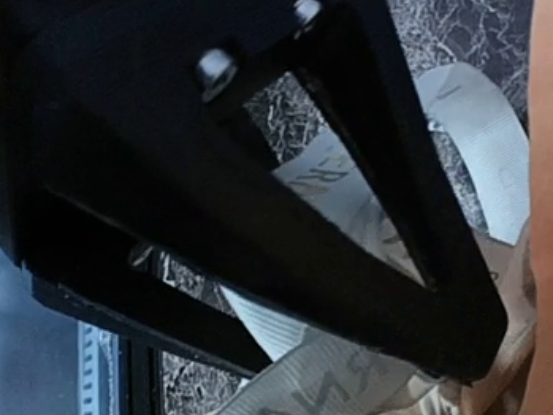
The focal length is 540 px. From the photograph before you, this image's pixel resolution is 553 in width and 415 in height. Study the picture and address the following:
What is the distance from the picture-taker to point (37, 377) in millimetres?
477

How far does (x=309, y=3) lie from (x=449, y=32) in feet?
0.48

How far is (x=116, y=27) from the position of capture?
0.195 ft

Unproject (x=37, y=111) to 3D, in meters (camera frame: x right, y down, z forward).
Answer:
(-0.027, -0.010, 0.057)

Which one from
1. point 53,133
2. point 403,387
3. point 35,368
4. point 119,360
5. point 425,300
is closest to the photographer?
point 53,133

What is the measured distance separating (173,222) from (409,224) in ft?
0.13

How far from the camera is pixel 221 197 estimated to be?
64 mm

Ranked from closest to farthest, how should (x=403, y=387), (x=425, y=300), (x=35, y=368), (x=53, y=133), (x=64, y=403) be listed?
(x=53, y=133) < (x=425, y=300) < (x=403, y=387) < (x=64, y=403) < (x=35, y=368)

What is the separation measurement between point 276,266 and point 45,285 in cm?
5.5

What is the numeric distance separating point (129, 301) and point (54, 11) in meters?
0.06

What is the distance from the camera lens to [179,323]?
10.2cm

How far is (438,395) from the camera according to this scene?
110 millimetres

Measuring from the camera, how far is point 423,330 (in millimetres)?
78

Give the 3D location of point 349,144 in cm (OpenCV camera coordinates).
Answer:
(1.3, -1.1, 9.2)

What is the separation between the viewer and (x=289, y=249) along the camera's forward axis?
68mm

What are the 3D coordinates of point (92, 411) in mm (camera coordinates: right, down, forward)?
(-136, 150, 368)

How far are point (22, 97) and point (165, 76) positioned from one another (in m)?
0.02

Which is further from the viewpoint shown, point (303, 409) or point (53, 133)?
point (303, 409)

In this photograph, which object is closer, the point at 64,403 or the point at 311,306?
the point at 311,306

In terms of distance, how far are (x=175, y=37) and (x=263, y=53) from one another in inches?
0.77

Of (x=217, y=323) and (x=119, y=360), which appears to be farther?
(x=119, y=360)

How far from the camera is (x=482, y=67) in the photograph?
0.630 feet

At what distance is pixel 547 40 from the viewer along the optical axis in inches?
2.67
